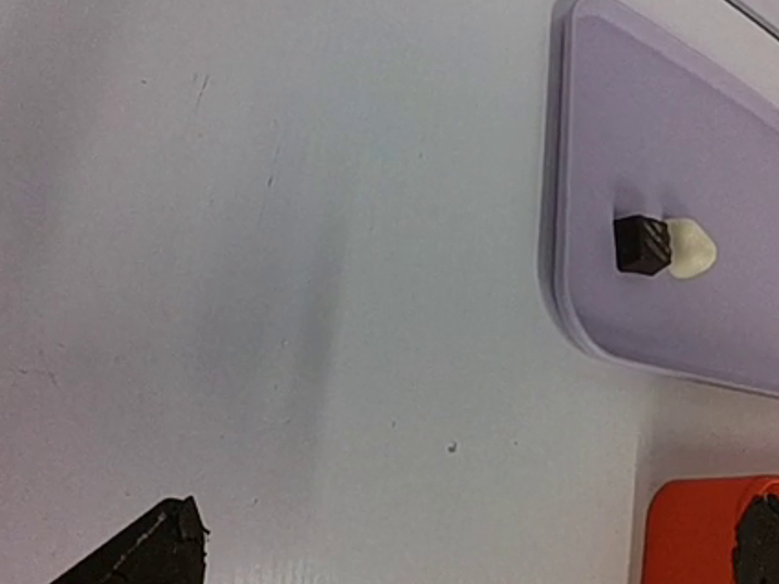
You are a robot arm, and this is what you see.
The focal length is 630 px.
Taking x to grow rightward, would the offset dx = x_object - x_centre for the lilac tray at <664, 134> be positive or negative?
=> positive
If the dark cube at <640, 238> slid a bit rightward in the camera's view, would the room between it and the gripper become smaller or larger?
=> larger
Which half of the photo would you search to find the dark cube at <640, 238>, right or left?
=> right
